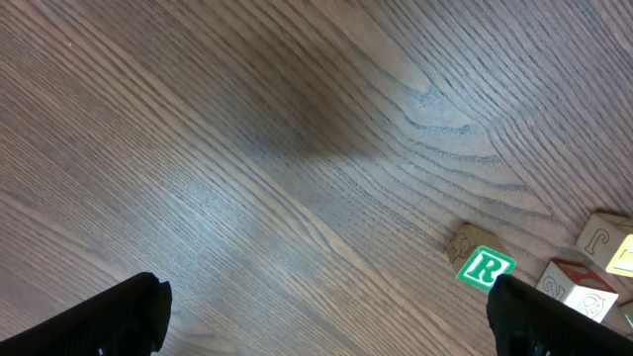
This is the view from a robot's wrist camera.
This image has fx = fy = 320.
Determine whether the green-bordered cube at column 480, row 258 is positioned to the right of the gripper in the frame. Yes or no?
Answer: Yes
fingertips to the green-bordered cube at column 480, row 258, forward component along the approach axis only? I need it in centimetres.
Answer: 9.8
